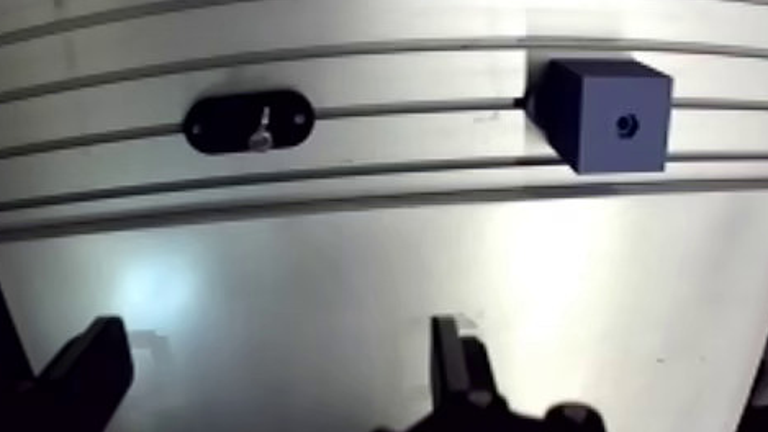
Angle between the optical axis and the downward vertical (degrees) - 22 degrees
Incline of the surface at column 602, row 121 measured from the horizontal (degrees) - 2 degrees
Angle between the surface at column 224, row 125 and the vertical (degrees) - 85 degrees
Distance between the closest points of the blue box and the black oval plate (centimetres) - 16.9 centimeters
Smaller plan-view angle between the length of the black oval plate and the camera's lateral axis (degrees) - 3 degrees
